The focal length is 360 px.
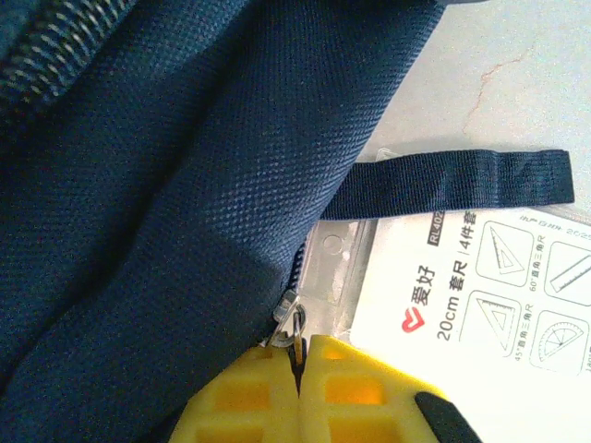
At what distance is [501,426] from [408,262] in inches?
3.17

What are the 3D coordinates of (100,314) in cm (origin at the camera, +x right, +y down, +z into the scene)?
(-3.6, 1.7, 6.6)

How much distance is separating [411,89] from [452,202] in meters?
0.05

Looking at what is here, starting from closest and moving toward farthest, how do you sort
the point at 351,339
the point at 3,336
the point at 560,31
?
the point at 3,336 → the point at 351,339 → the point at 560,31

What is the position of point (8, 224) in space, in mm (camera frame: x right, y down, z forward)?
(-51, 1, 64)

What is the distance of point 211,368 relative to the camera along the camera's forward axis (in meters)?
0.07

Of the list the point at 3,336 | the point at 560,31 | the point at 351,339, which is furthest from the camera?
the point at 560,31

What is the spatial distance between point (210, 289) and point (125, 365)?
20 mm

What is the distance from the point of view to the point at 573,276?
163 mm

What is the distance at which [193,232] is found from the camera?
0.07 meters

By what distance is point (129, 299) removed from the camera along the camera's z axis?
0.217 ft

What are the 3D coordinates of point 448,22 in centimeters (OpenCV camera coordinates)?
(6.9, -9.0, 16.4)

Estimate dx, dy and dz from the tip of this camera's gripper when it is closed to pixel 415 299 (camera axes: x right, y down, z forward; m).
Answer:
(0.048, -0.002, 0.057)

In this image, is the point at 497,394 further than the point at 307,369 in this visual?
Yes

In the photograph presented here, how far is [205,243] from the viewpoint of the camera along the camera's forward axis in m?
0.07

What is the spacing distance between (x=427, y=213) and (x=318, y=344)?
9.0 centimetres

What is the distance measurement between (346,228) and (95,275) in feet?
0.32

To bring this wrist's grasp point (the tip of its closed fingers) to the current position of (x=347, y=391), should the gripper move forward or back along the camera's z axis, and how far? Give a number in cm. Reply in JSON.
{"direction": "back", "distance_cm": 2.1}

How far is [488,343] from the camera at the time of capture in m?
0.15

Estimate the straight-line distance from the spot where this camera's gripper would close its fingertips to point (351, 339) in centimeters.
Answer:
5.8

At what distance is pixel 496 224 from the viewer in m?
0.16

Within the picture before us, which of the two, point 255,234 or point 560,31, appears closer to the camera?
point 255,234

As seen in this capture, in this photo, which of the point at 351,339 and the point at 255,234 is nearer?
the point at 255,234

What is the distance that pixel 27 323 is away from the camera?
6.7cm

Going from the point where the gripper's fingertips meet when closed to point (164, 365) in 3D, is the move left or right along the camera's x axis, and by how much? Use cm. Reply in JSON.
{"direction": "left", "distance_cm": 2.6}

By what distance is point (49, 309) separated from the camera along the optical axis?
0.07 metres

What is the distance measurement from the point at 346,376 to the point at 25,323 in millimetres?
61
